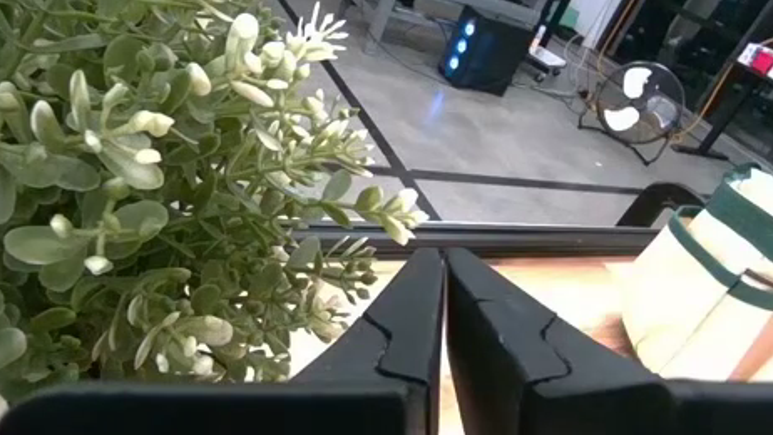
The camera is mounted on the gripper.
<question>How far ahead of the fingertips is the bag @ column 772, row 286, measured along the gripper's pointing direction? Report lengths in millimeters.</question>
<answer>178 millimeters</answer>
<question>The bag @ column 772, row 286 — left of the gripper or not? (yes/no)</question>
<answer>No</answer>
